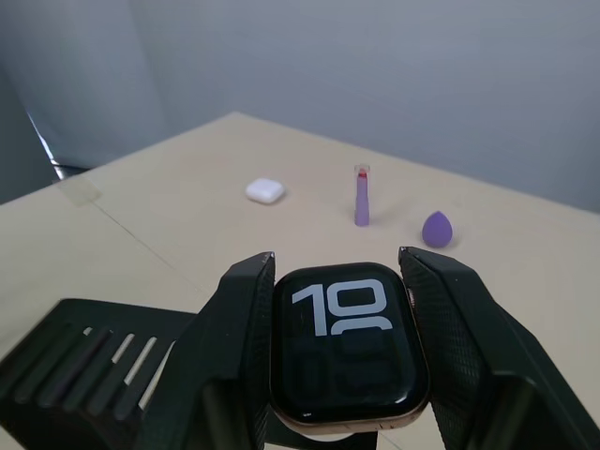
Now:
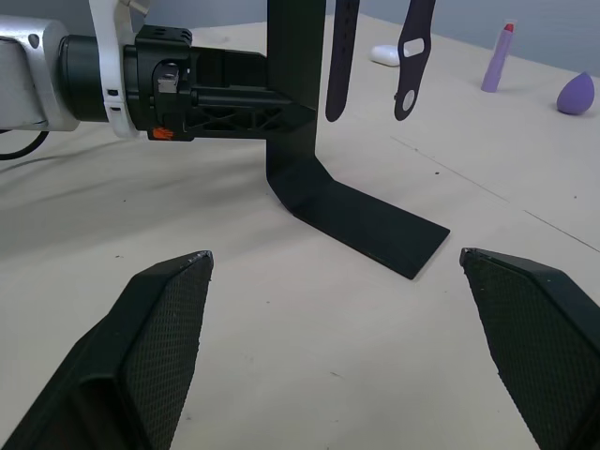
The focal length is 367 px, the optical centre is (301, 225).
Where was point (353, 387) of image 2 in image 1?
out of view
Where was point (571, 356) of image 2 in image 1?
on the gripper
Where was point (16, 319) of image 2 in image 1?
out of view
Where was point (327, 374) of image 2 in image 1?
out of view
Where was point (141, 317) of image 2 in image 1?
on the gripper
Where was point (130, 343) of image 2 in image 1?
on the gripper
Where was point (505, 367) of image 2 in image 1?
on the gripper
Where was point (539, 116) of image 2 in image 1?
hidden
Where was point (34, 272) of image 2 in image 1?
out of view
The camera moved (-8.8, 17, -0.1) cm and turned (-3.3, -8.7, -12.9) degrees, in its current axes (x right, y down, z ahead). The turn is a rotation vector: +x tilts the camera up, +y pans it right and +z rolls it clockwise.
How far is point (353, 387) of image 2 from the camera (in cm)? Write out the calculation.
In image 1: out of view, so can't triangulate
Estimated depth ≈ 15.0 cm
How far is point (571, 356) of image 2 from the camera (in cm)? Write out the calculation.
In image 1: it moves with the camera, so can't triangulate
Estimated depth ≈ 6.3 cm
